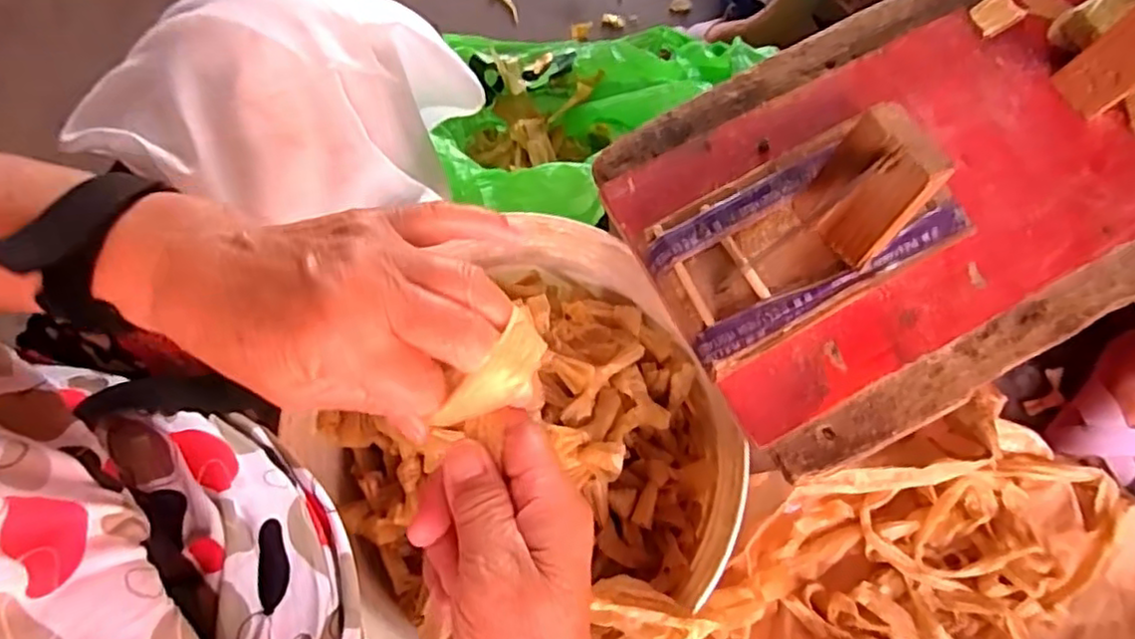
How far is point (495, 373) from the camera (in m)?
0.263
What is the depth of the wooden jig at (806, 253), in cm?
31.7
